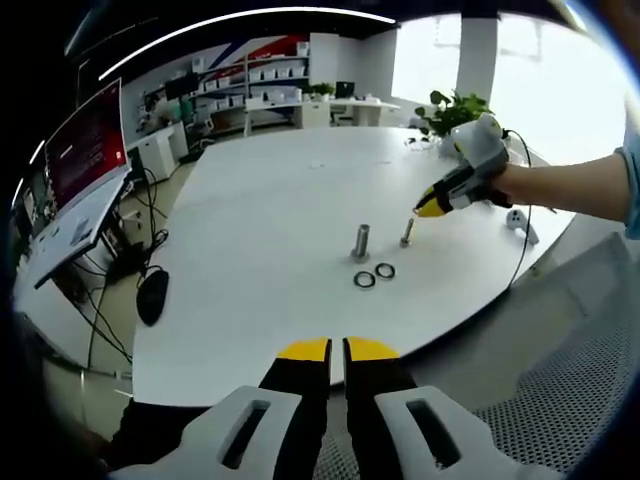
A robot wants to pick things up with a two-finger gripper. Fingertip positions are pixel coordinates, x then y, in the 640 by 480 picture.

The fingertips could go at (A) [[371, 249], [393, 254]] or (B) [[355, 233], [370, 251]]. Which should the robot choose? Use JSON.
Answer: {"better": "B", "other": "misses"}

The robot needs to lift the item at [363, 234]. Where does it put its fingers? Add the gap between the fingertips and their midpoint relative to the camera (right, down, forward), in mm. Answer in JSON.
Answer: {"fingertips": [[350, 240], [373, 243]], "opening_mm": 37, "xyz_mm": [46, -2, 344]}

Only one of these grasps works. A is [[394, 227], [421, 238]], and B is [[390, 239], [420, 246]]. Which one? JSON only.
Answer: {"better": "A", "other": "misses"}

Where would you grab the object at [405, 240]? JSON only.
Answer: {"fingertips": [[394, 229], [421, 238]]}

